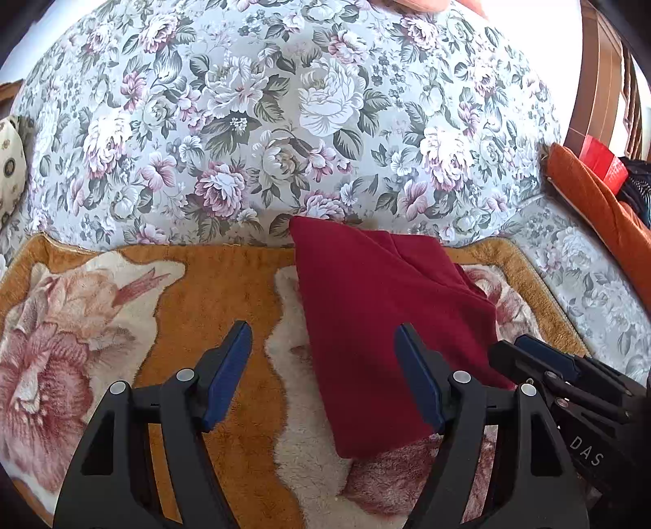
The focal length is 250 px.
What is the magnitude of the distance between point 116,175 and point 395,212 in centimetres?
47.6

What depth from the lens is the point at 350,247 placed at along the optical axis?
0.899 ft

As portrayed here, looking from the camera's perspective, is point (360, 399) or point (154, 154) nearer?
point (360, 399)

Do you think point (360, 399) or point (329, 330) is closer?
point (360, 399)

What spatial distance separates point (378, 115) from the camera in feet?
1.135

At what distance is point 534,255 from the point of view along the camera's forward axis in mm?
355

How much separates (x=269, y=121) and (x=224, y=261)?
21.6 centimetres

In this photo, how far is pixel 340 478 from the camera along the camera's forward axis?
14.7 cm

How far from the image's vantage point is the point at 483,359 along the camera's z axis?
175mm

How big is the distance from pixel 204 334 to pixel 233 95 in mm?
340

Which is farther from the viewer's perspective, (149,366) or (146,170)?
(146,170)

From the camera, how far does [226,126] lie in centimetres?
31.1

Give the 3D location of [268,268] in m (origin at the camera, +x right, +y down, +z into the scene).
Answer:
(-0.076, 0.003, 0.346)

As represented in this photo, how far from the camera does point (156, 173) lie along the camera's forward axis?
30.6cm

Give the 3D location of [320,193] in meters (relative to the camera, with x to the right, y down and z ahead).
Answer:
(-0.003, -0.109, 0.363)

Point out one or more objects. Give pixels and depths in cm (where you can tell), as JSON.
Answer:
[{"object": "orange plush blanket", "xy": [211, 293], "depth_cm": 29.4}, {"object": "dark red garment", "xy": [378, 318], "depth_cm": 21.2}, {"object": "red box", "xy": [602, 163]}]

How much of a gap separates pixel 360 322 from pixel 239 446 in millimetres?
152

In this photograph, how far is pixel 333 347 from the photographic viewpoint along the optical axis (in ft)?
0.686
